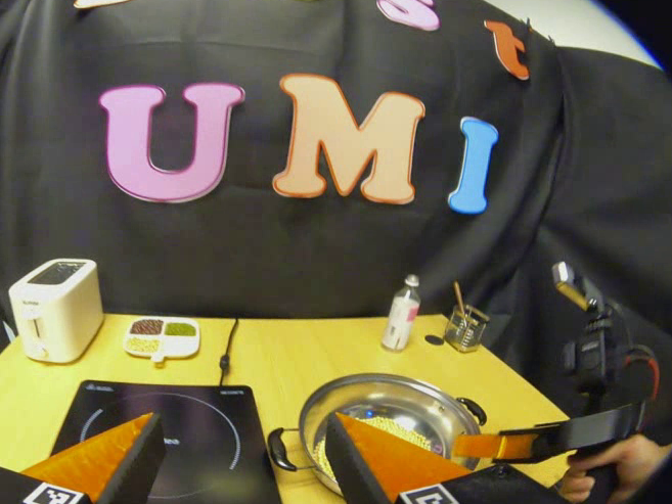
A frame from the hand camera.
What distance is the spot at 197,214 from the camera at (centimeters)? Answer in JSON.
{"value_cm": 64.0}
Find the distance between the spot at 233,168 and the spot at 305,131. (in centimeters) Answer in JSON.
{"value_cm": 17.4}
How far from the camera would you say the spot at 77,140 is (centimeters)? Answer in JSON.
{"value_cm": 49.2}
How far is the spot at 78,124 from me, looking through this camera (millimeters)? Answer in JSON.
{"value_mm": 482}
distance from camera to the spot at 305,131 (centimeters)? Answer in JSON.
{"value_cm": 64.3}
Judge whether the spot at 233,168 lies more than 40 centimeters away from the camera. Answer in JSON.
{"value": true}
